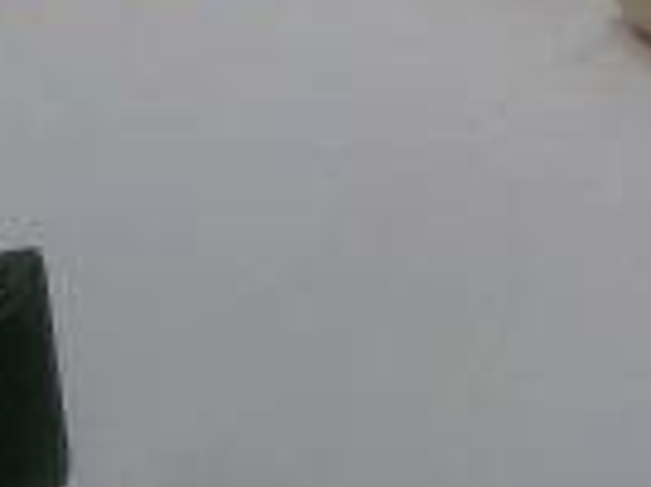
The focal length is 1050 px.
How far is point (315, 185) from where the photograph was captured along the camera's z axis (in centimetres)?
32.1

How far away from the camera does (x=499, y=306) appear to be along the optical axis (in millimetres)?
273

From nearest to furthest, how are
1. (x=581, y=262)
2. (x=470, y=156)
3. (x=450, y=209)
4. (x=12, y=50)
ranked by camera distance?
(x=581, y=262) → (x=450, y=209) → (x=470, y=156) → (x=12, y=50)

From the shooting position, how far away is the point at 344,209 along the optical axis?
0.31m

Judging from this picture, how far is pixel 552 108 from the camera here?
1.176 ft

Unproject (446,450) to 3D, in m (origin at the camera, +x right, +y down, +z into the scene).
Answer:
(0.027, 0.046, 0.233)

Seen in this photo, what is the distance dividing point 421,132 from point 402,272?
76mm

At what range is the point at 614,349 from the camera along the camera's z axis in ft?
0.85

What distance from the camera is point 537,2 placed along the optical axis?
431 mm

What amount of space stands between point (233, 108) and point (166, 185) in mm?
50

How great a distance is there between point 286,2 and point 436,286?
0.629 feet

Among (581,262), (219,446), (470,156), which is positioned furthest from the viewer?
(470,156)

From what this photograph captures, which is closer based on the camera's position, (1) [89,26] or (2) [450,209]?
(2) [450,209]

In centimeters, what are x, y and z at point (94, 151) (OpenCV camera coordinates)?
(-7.1, -2.9, 33.8)

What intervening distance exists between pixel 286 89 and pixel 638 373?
0.571 feet

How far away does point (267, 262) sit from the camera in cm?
29.0

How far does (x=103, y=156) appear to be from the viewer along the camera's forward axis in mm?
336

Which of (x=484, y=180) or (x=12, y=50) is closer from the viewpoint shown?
(x=484, y=180)

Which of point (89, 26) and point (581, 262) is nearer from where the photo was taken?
point (581, 262)

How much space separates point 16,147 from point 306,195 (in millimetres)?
95

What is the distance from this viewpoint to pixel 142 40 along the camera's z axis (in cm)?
40.3

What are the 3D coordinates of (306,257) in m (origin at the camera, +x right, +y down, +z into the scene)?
(-0.004, 0.004, 0.293)

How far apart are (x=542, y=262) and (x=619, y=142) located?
7.5 cm
